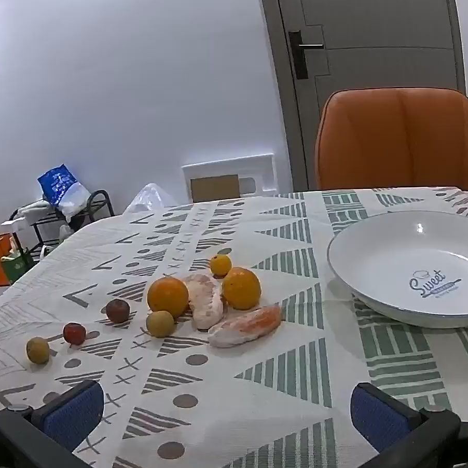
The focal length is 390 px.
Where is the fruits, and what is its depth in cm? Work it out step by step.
Pixel: (204, 294)
Opposite edges: (189, 305), (222, 296)
Span in the image = sqrt((222 - 189)**2 + (305 - 296)**2) = 34 px
Actual span ~ 3.4 cm
Depth = focal length * actual span / span in the image = 390 * 3.4 / 34 = 39.0 cm
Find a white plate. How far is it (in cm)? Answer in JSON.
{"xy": [429, 274], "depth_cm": 36.0}
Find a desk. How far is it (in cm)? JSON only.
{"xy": [266, 380], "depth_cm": 29.0}
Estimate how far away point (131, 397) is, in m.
0.300
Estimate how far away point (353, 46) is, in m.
1.403
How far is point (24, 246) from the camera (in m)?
2.198
